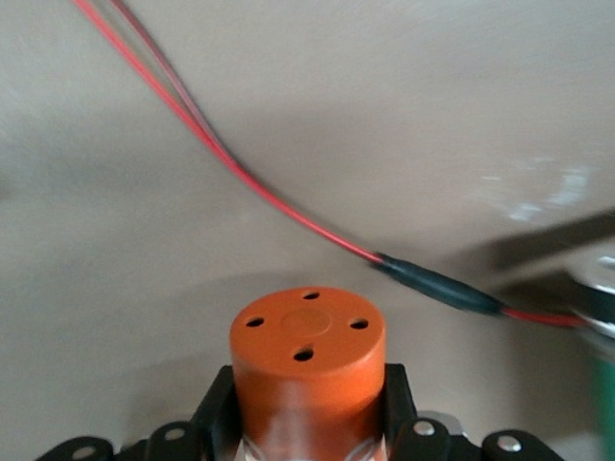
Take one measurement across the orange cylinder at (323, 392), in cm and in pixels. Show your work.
Physical span ≈ 4.0 cm
Opposite edges: (237, 392), (379, 392)
Span in pixels = 379 − 237 = 142 px
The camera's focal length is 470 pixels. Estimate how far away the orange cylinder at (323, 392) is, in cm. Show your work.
Distance from the camera = focal length × physical span / span in pixels = 470 × 4.0 / 142 = 13.2 cm
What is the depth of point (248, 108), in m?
0.17
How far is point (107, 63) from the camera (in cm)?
16.3
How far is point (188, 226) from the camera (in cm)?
18.4
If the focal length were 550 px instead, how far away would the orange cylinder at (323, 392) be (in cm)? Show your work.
Distance from the camera = focal length × physical span / span in pixels = 550 × 4.0 / 142 = 15.5 cm
